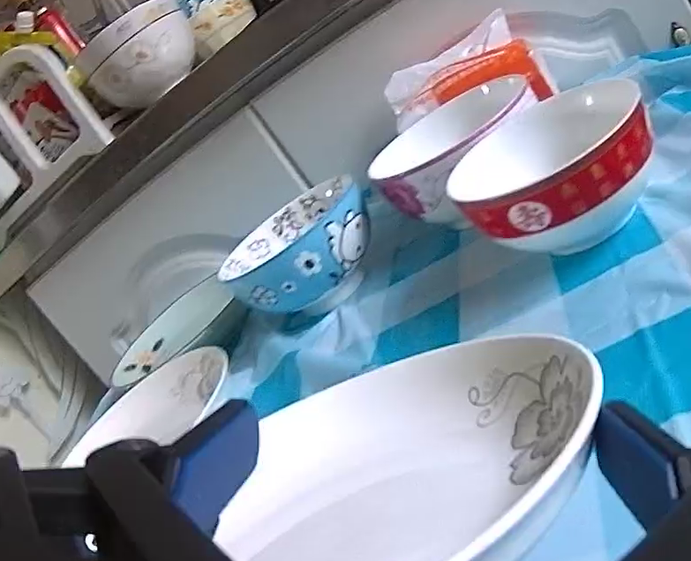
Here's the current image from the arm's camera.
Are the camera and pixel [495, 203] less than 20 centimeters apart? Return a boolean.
False
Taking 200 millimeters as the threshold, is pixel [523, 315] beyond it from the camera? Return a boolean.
True
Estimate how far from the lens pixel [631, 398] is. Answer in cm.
Depth: 20.2 centimeters.
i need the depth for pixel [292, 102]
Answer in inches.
Estimated at 22.3 inches.
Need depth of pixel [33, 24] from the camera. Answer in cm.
Pixel [33, 24] sits about 59.8 centimeters away.
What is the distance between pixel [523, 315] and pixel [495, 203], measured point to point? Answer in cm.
5.2 centimeters or so.
